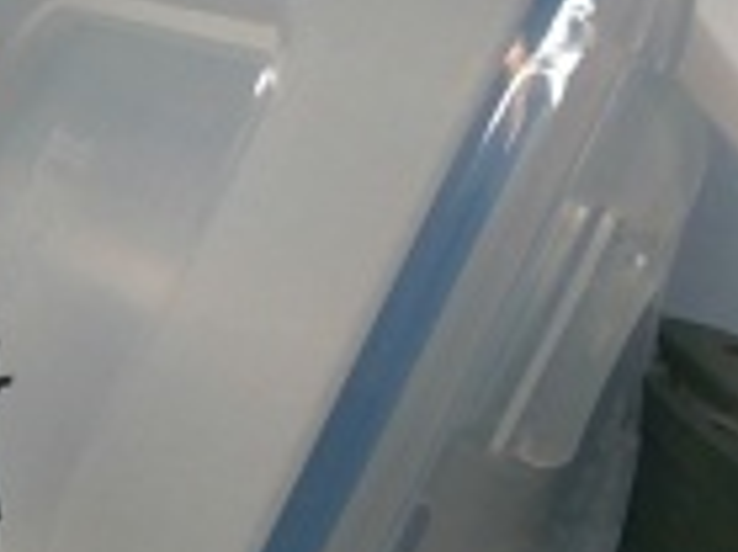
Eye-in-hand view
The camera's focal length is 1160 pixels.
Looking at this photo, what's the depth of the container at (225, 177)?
The container at (225, 177) sits about 10.2cm away.
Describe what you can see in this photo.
A translucent plastic container with a blue strip along its edge fills most of the view, tilted at an angle. A dark green object is partly visible at the lower right. The picture is quite blurry, with bright reflections near the top.
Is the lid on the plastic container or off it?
The lid is on the container.
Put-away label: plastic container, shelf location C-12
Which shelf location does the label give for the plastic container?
The label gives shelf location C-12.
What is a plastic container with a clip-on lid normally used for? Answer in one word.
Storage
